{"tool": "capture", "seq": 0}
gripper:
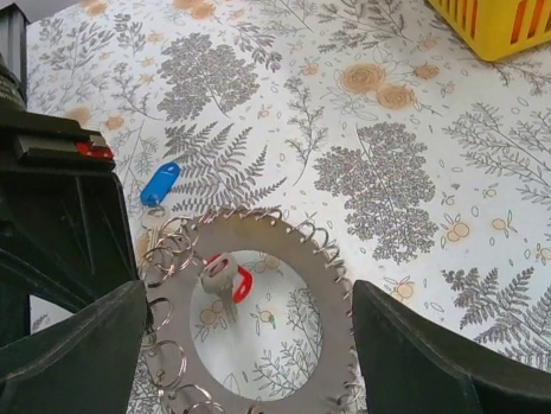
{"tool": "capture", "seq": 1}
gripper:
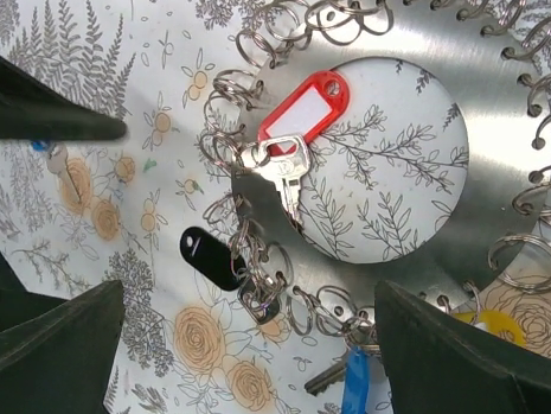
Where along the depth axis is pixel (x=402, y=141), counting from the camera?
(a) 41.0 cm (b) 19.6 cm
b
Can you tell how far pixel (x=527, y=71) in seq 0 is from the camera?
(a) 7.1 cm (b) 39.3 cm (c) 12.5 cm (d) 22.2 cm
b
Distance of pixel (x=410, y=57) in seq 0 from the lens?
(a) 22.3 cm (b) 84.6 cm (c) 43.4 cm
c
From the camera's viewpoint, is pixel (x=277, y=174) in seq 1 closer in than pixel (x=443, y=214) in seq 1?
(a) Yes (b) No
b
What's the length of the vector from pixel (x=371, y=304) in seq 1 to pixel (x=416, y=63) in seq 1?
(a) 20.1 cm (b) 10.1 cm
b
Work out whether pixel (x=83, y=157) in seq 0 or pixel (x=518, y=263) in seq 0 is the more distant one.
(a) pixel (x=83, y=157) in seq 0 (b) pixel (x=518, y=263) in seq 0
b
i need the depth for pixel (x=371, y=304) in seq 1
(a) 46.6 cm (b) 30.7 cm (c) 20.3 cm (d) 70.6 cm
c
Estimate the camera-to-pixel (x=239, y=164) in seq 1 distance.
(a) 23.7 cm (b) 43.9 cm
a
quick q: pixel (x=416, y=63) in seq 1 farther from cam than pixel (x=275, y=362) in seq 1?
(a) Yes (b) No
b
